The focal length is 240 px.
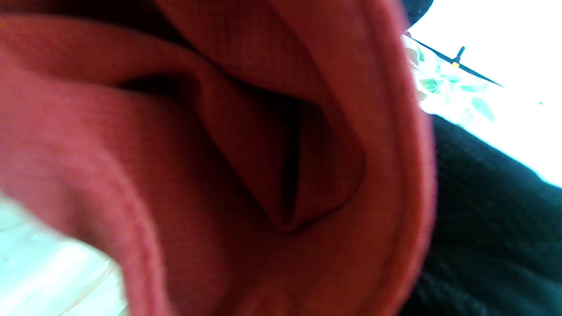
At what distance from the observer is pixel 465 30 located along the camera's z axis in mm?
937

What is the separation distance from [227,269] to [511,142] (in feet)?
3.196

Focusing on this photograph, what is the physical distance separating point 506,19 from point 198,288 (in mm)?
1340

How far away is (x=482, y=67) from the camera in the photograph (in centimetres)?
93.2

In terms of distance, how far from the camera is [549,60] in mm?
879

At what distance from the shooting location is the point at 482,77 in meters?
0.917

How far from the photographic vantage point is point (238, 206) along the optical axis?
0.094 meters

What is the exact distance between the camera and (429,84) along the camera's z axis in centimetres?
84.9

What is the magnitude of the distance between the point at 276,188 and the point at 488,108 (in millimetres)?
1018

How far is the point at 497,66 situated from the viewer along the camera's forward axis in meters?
0.921

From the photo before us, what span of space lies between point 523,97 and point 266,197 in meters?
1.218

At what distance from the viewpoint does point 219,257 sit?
0.081 m

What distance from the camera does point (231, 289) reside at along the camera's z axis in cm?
7.8

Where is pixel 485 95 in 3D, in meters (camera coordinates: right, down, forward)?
(0.730, -0.225, 0.854)

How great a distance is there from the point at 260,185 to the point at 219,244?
27 millimetres

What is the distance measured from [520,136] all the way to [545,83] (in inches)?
14.04

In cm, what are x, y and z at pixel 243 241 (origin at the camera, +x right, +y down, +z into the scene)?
(-1.5, 3.1, 8.8)

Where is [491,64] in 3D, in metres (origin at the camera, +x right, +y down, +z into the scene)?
(0.813, -0.363, 0.925)
